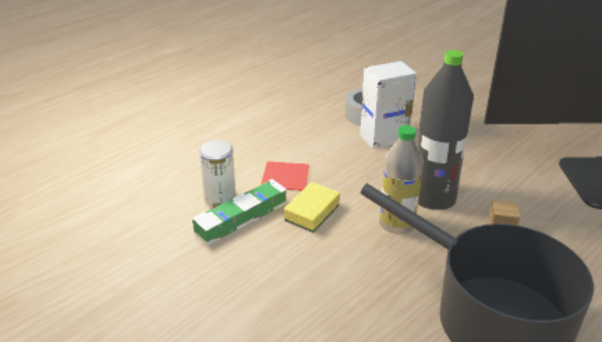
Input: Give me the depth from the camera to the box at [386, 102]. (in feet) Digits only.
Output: 4.4
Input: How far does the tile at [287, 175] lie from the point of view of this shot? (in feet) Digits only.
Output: 4.3
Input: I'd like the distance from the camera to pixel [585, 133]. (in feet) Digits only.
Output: 4.7
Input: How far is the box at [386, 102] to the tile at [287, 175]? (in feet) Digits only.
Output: 0.9
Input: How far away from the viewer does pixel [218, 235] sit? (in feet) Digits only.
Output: 3.7
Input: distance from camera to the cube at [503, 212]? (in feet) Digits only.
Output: 3.7
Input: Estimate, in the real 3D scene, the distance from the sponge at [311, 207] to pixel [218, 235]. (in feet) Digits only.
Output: 0.6
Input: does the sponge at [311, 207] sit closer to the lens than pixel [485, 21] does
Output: yes
